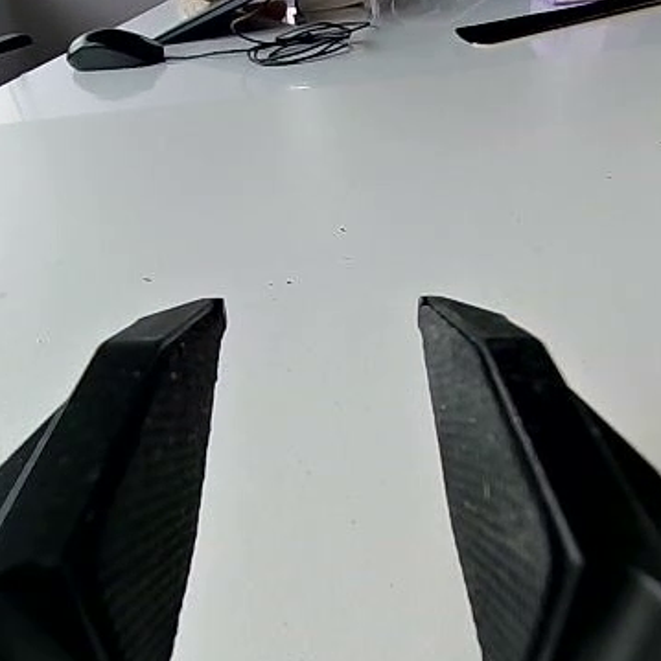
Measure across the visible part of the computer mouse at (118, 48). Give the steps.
Real size ≈ 10.5 cm
Edge pixels: (66, 52), (160, 45)
Size in pixels = sqrt((160 - 66)^2 + (52 - 45)^2) = 94 px
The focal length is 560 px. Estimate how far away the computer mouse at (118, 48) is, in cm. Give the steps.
Depth = focal length * real size / size in pixels = 560 * 10.5 / 94 = 62.6 cm
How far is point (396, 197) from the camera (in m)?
0.252
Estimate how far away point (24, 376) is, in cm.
18.1
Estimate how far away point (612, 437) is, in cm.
6.0
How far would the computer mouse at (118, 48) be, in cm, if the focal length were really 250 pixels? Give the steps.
Depth = focal length * real size / size in pixels = 250 * 10.5 / 94 = 27.9 cm
